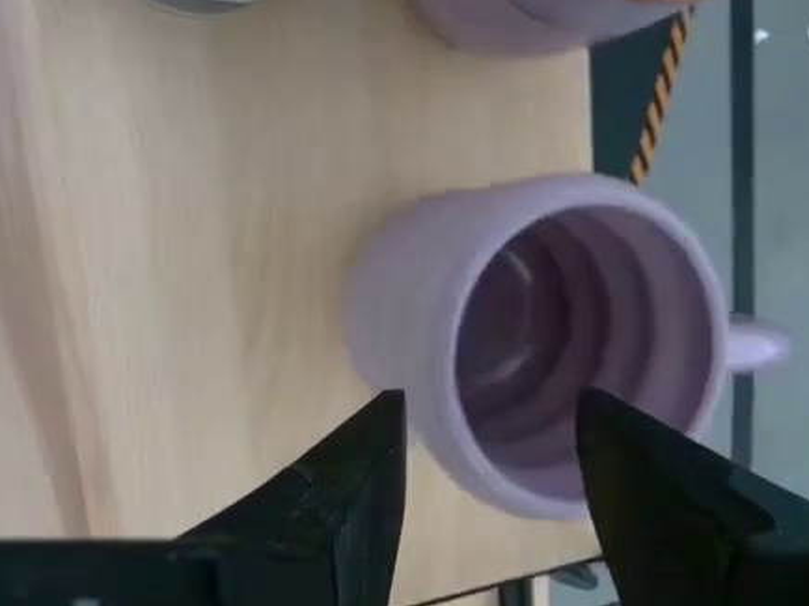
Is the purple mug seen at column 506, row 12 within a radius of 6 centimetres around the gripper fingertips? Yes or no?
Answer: No
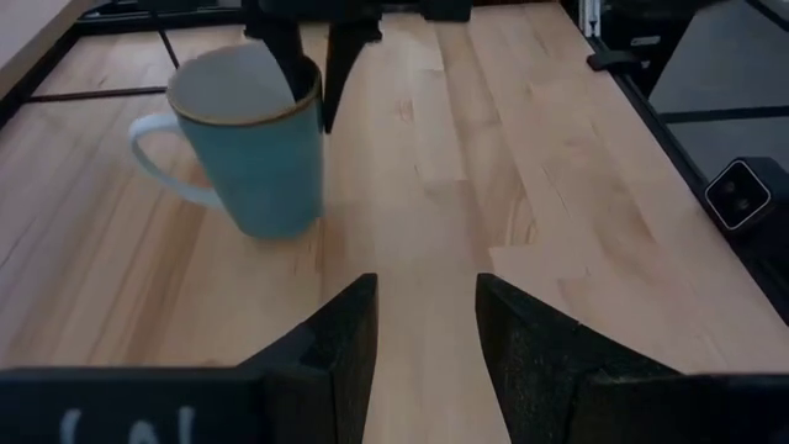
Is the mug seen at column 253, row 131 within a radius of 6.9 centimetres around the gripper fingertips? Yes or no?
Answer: No
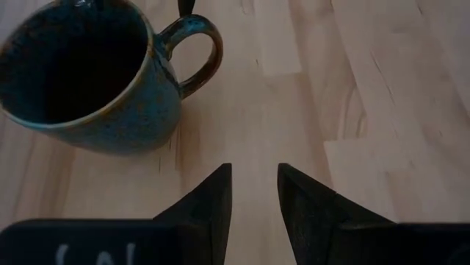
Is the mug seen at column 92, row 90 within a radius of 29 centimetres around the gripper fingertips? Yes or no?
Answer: Yes
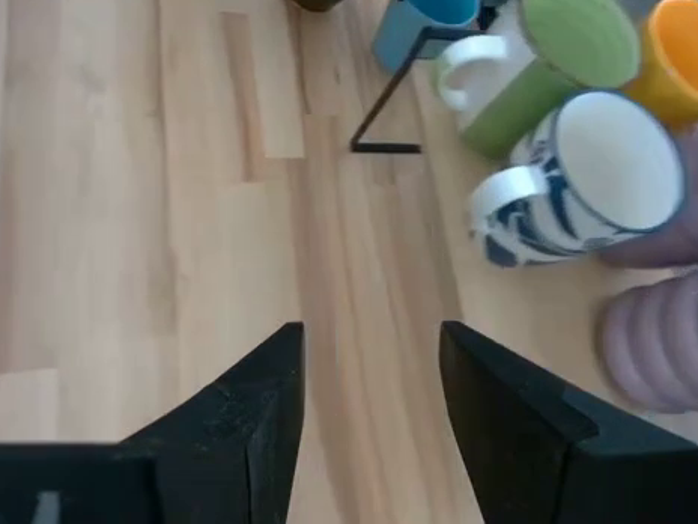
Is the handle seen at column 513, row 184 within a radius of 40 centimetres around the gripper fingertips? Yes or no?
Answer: Yes
